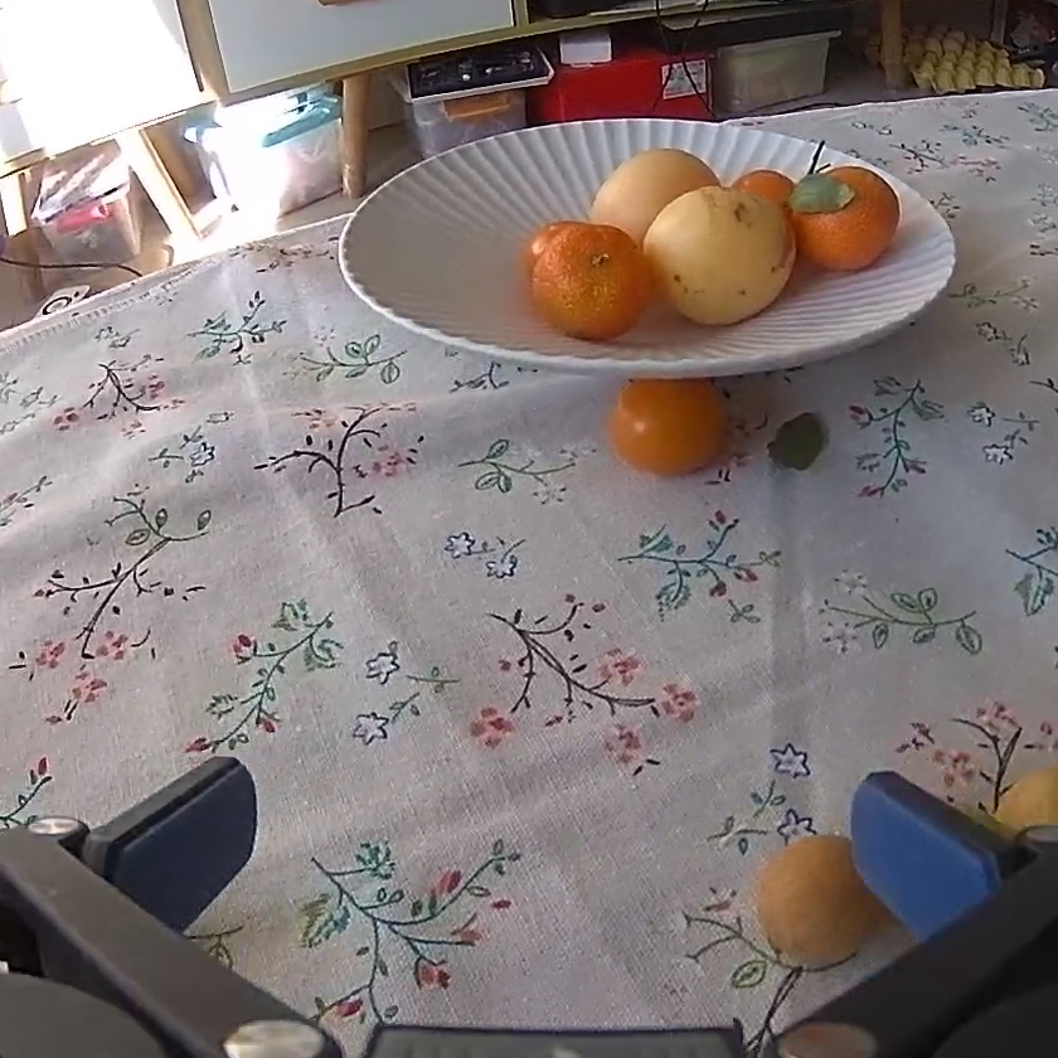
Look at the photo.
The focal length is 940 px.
Q1. Does a band rising from the image's bottom edge touch the mandarin at 592,277 before it touches the green leaf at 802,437?
A1. no

Q2. If the robot was trying to centre the green leaf, did its aim overshoot to the right?
A2. no

Q3. A vertical partition drawn in the image halfway between the green leaf and the mandarin at 592,277 splits the picture in two. Which part holds the mandarin at 592,277: right or left?
A3. left

